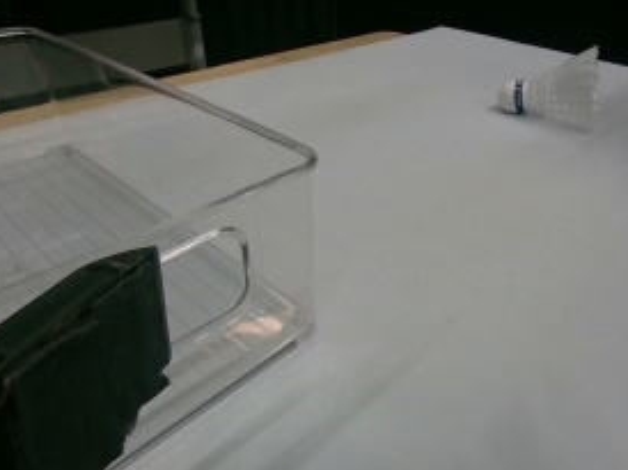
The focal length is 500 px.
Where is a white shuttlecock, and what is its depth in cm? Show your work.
Location: (558, 95)
Endpoints: (508, 82), (595, 88)
Apparent size = √((595 − 508)² + (88 − 82)²) = 87 px
Physical size ≈ 6.9 cm
Depth = focal length × physical size / apparent size = 500 × 6.9 / 87 = 39.7 cm
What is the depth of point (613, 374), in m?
0.20
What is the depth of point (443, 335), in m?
0.21
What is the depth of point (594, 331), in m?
0.22
